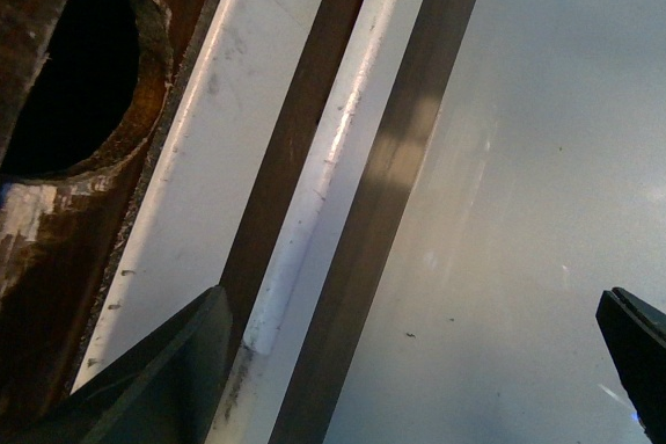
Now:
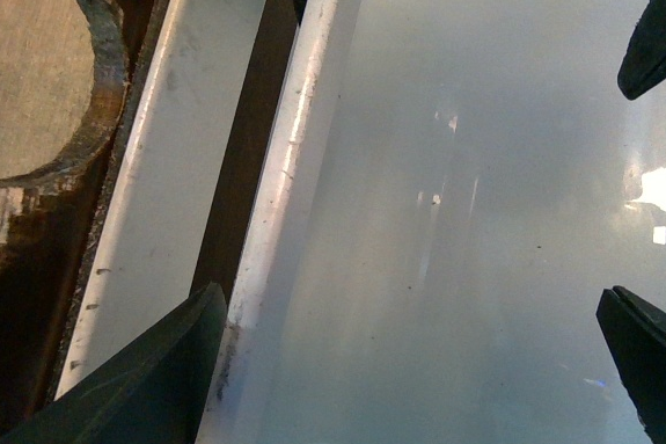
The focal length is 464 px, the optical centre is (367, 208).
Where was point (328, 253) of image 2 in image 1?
[537, 343]
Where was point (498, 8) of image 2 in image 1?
out of view
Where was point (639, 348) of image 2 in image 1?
on the gripper
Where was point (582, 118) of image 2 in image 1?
out of view
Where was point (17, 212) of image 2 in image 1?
moved
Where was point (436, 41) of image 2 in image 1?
out of view
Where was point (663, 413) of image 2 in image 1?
on the gripper
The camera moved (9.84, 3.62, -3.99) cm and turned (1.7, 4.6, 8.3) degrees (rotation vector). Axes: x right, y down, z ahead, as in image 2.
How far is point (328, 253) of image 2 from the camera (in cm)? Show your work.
Same point in image 1: (537, 343)
Lens distortion: small
With the camera's turn undone = (537, 343) rotated by (-1.7, -4.6, -8.3) degrees = (515, 331)
Disparity in x = 515 − 328 = 187 px
Pixels from centre = 515 − 367 = 148 px
Depth = (focal length × move right − pixels from centre × move ahead) / disparity = (464 × 9.84 − 148 × (-3.99)) / 187 = (4565.76 − (-590.52)) / 187 = 5156.28 / 187 = 27.6 cm
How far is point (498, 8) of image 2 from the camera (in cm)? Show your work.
Same point in image 1: out of view, so can't triangulate
Depth ≈ 26.7 cm
